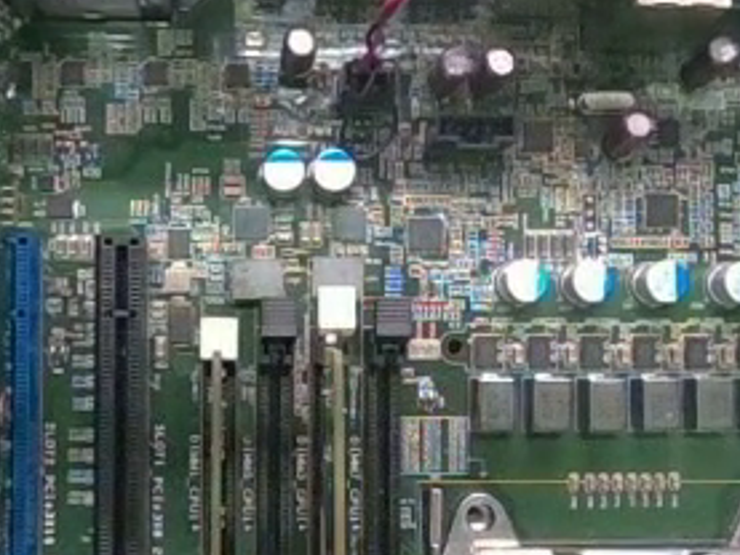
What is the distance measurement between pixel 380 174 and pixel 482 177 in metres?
0.020

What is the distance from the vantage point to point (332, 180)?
19.4 cm

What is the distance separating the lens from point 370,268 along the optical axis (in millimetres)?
204

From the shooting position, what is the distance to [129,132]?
201mm

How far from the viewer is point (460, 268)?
206 millimetres

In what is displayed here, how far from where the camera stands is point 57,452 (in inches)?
7.68

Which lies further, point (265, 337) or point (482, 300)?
point (482, 300)

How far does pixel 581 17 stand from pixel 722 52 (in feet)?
0.087

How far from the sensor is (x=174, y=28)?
0.204 meters

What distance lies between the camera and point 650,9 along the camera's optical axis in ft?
0.614

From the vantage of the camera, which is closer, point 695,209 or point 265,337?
point 265,337

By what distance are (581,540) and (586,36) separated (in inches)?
3.80

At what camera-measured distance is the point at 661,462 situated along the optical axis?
0.683ft

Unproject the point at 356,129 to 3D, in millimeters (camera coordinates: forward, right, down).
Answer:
(206, -3, -29)

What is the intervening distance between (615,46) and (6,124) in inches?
4.57

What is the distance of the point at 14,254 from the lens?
18.9cm

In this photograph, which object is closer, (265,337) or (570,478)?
(265,337)

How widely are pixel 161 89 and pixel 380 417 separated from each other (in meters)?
0.076

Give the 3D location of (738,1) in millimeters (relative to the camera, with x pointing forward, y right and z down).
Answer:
(216, 72, -55)

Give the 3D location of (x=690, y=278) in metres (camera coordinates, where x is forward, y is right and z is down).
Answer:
(0.211, 0.062, 0.000)

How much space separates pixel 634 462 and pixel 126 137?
11.6 centimetres
